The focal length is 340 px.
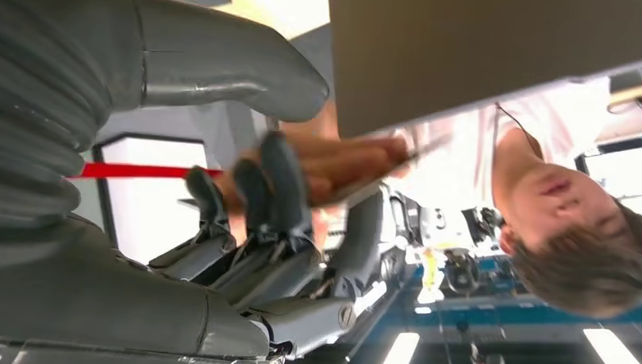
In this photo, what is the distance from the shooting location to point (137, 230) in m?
2.88

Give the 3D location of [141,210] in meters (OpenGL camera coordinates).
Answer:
(-1.533, -0.241, -2.886)

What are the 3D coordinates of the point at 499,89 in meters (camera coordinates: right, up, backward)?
(0.097, 0.050, -0.187)

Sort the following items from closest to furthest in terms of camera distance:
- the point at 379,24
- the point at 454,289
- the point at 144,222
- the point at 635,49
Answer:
1. the point at 635,49
2. the point at 379,24
3. the point at 454,289
4. the point at 144,222

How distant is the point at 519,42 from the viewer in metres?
0.19

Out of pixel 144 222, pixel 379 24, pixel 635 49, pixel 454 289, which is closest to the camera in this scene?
pixel 635 49

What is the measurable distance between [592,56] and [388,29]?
0.11m

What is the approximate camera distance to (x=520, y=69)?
0.18 m

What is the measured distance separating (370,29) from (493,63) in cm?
8.5

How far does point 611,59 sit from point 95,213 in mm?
3947

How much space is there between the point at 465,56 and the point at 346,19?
9.1 cm

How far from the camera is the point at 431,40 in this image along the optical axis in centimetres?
21.2

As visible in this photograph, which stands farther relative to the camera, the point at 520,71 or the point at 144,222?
the point at 144,222

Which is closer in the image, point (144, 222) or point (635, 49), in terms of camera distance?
point (635, 49)

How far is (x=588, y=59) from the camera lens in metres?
0.17

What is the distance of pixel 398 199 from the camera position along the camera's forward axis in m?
2.08

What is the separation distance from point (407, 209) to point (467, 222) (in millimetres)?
364

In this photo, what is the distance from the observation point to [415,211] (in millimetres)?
1982

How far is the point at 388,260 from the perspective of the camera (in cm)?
449.7

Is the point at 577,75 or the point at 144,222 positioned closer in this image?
the point at 577,75

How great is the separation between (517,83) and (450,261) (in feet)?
6.35

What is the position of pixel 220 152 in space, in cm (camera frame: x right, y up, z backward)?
(-42.9, 12.3, -145.0)

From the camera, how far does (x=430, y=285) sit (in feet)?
6.21
